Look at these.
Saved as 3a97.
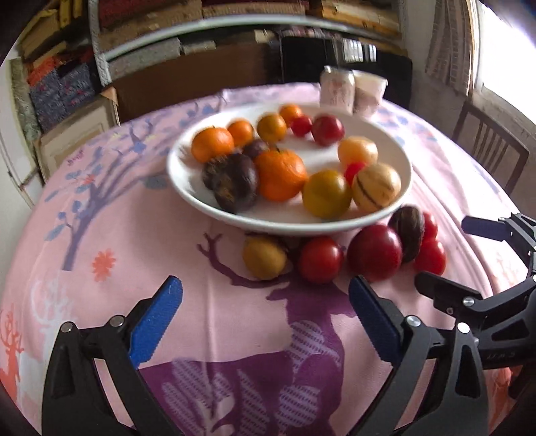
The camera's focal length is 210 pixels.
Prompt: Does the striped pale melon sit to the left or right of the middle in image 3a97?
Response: Right.

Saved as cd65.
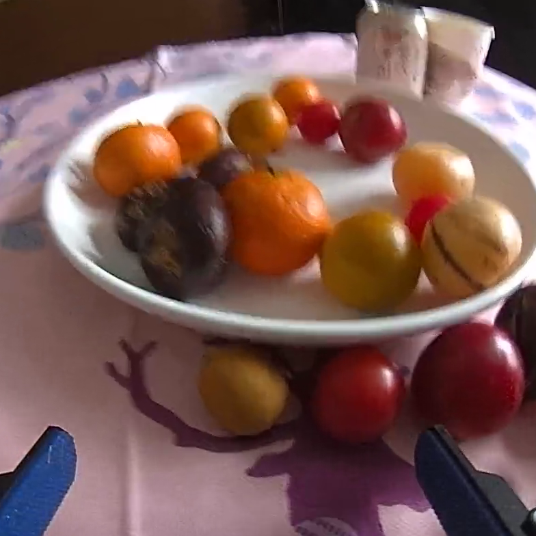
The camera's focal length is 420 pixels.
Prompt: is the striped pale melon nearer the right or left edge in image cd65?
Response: Right.

